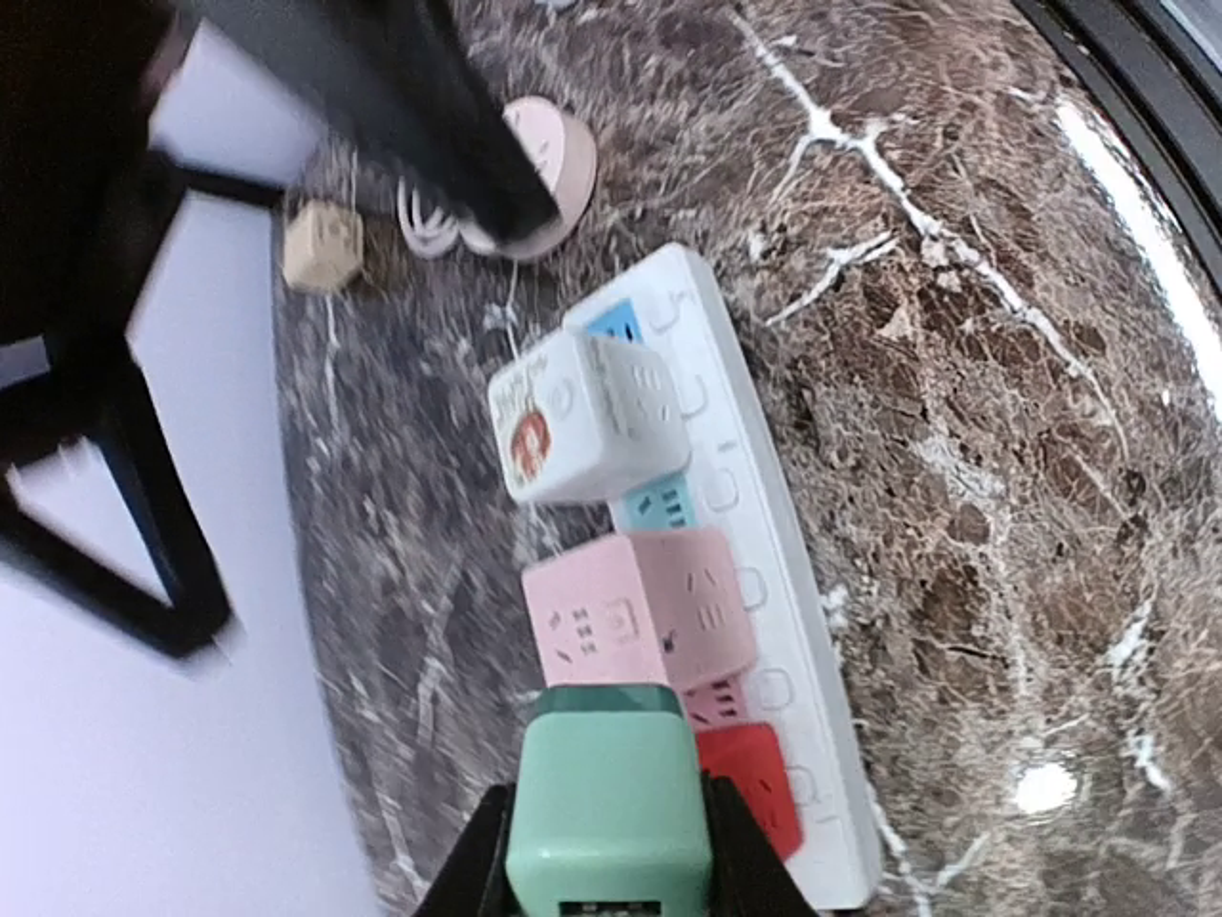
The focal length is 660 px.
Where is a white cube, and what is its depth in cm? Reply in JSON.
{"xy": [587, 421], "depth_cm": 23.4}
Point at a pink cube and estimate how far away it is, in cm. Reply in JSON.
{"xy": [638, 606], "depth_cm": 21.3}
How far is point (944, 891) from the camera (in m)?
0.21
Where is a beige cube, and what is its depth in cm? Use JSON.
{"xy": [325, 239], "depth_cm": 50.6}
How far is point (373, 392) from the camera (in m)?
0.51
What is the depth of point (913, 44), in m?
0.23
